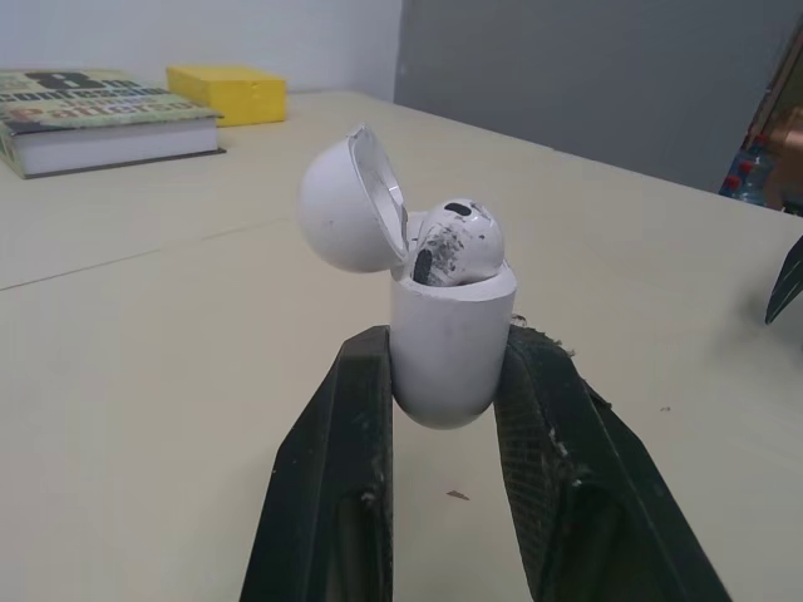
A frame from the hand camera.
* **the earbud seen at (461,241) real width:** 1.3 cm
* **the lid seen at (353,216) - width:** 1.7 cm
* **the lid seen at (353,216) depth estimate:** 7.0 cm
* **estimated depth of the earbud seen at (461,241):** 7.3 cm
